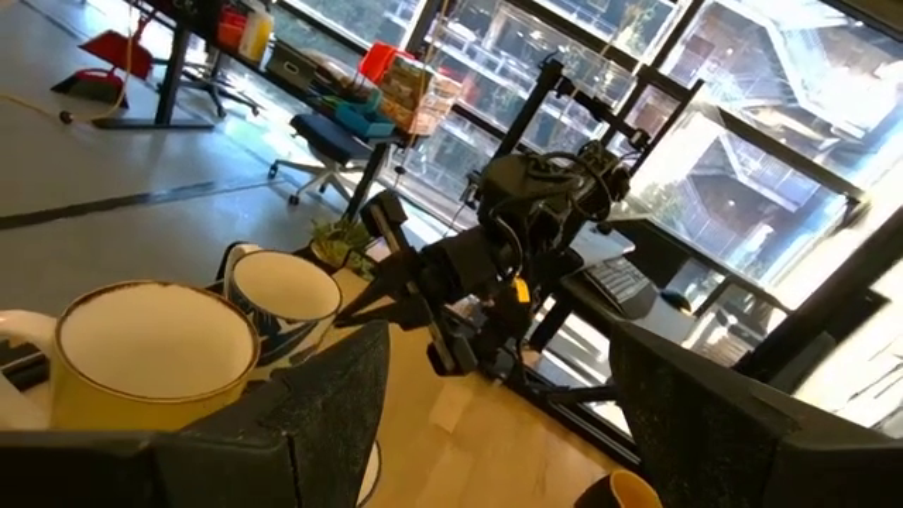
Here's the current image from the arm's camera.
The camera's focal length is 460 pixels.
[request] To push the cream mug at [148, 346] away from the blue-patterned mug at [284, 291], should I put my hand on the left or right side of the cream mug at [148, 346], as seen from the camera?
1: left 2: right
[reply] 2
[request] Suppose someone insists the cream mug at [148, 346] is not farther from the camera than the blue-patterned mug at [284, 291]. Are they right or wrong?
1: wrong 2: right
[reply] 2
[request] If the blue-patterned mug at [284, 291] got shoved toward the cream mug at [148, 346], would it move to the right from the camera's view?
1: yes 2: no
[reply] 2
